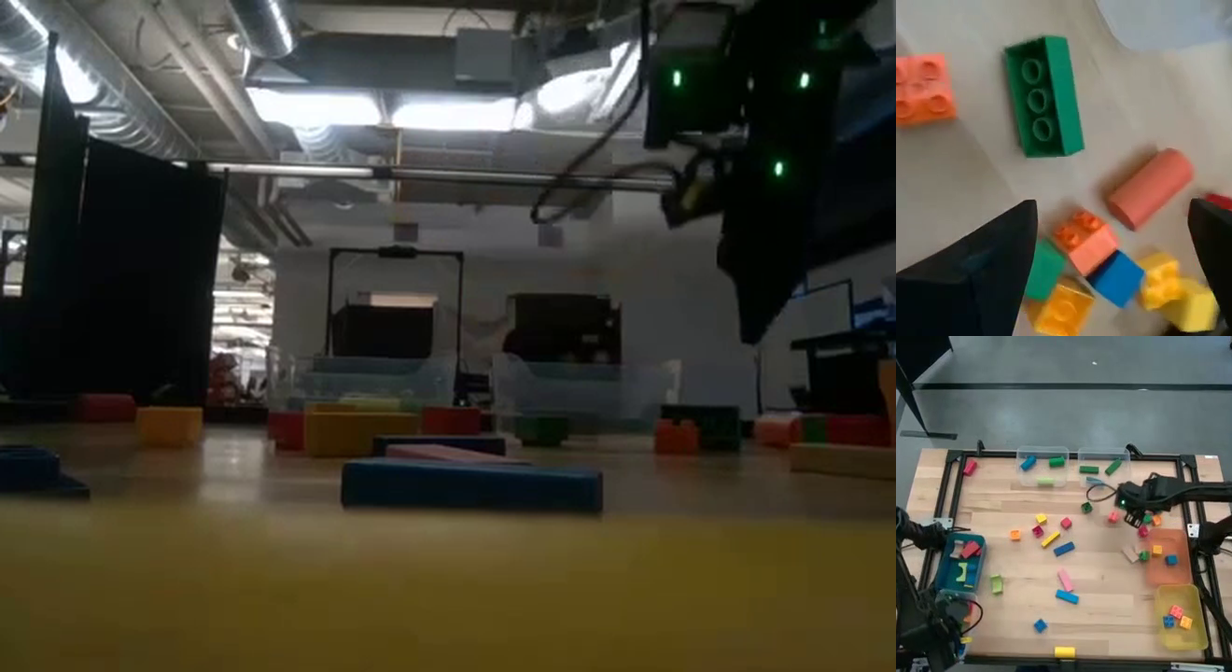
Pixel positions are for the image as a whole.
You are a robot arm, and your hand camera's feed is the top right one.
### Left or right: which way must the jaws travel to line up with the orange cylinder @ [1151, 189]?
right

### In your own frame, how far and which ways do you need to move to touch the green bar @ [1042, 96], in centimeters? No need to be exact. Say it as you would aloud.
left: four centimetres, up: three centimetres, forward: eight centimetres

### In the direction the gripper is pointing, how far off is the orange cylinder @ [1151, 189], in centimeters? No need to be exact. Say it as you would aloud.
nine centimetres

